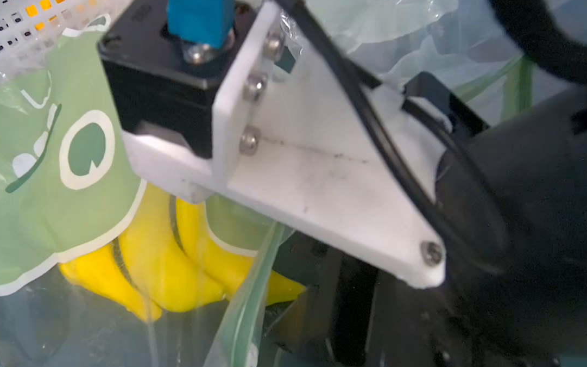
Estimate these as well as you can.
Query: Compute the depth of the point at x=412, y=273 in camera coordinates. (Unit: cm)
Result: 9.4 cm
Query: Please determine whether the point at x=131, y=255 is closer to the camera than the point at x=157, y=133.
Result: nope
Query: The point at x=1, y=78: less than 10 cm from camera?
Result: nope
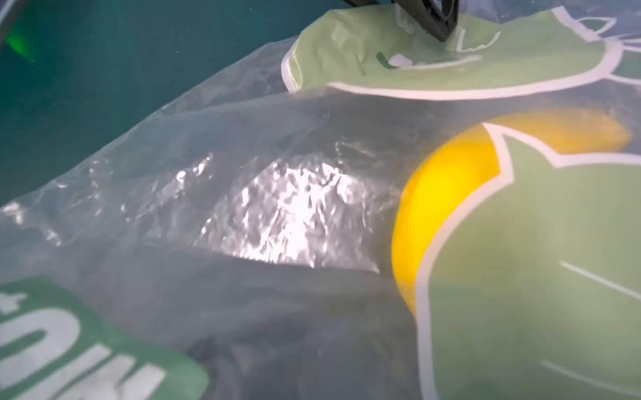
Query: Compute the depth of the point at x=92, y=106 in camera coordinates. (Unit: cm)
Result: 18.5 cm
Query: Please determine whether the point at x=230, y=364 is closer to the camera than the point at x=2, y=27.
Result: yep
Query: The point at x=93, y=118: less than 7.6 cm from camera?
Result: nope
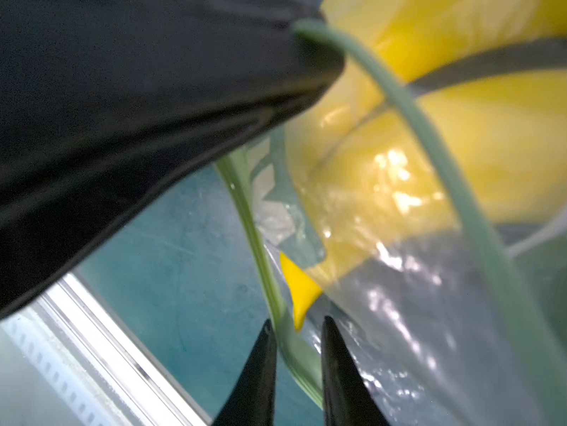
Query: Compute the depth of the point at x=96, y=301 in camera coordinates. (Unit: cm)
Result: 16.9 cm
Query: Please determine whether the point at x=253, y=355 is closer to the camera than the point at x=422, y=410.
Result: yep
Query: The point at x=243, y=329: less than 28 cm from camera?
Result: yep
